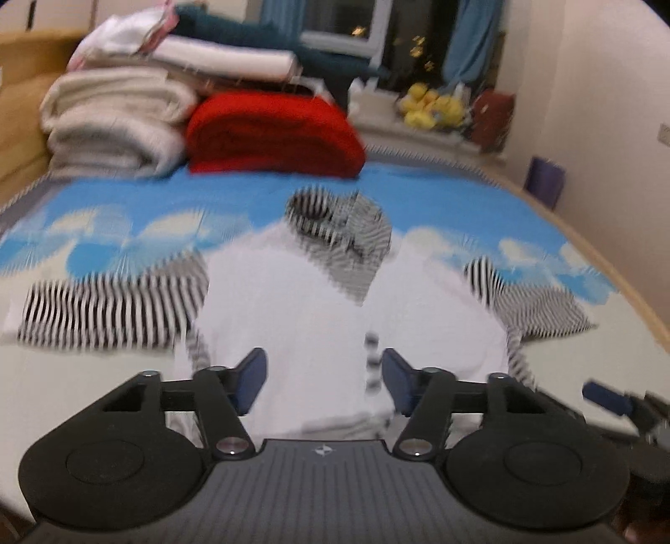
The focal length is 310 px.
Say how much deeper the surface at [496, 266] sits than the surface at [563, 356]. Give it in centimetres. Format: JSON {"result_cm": 20.2}
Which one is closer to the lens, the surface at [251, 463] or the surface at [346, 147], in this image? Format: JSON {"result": "surface at [251, 463]"}
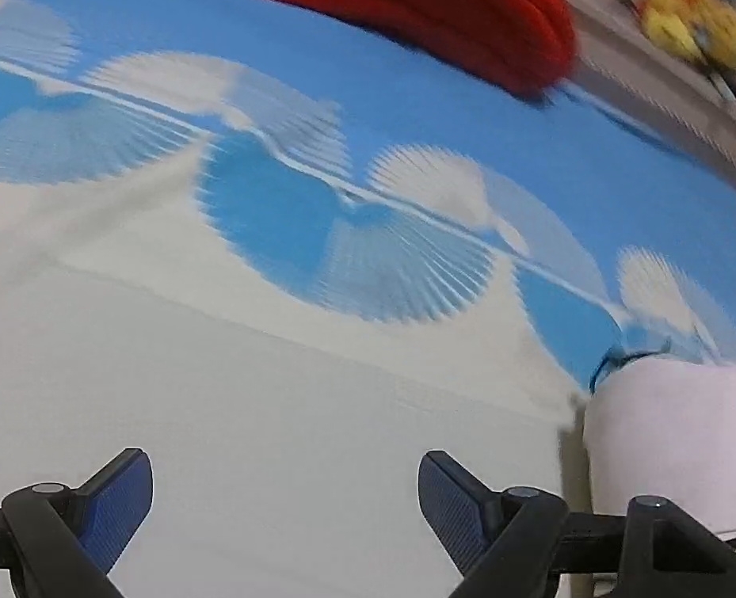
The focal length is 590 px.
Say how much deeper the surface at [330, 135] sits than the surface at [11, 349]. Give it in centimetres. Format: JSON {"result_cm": 28.0}
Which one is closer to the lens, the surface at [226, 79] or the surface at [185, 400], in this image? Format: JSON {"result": "surface at [185, 400]"}
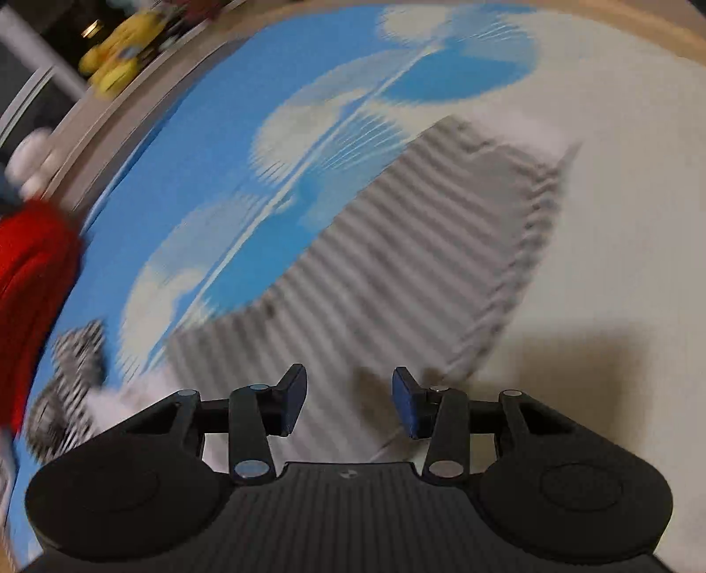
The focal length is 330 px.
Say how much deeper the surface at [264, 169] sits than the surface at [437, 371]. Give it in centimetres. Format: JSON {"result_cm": 16.0}
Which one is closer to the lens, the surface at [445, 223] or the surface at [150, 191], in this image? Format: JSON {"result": "surface at [445, 223]"}
